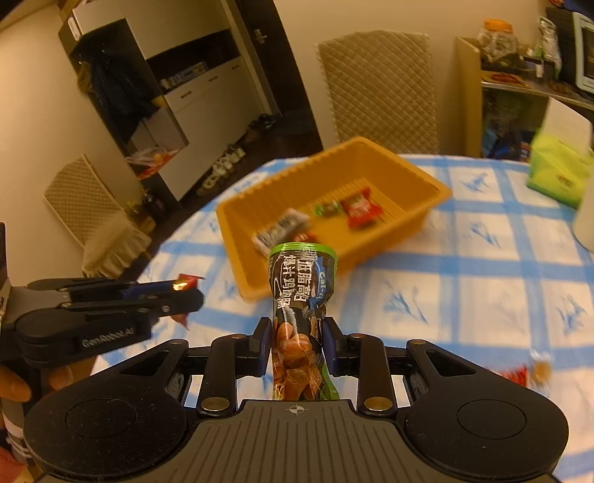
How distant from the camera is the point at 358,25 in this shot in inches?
33.08

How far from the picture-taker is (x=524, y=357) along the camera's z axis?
0.20m

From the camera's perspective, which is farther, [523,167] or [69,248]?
[69,248]

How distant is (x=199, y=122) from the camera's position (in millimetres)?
2111

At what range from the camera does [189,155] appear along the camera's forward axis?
2.11 meters

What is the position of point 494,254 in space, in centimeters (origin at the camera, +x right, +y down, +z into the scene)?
(25.0, -0.3, 28.6)

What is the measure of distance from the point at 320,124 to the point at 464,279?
1258 millimetres

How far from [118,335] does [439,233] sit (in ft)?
1.20

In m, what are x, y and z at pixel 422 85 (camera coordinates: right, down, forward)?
(0.457, -0.624, 0.794)

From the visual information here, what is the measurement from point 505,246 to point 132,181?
2.41 meters

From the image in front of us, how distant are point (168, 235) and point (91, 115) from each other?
1.20 meters

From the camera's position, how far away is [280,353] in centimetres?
12.4

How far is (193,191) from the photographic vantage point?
2248mm

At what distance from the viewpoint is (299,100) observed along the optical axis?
2.77 m

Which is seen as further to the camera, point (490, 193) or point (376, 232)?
point (490, 193)

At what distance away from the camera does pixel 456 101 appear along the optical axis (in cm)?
92.8

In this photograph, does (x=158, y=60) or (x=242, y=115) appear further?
(x=242, y=115)

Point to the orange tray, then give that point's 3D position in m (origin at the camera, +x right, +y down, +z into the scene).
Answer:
(419, 230), at (0.166, -0.035, 0.349)
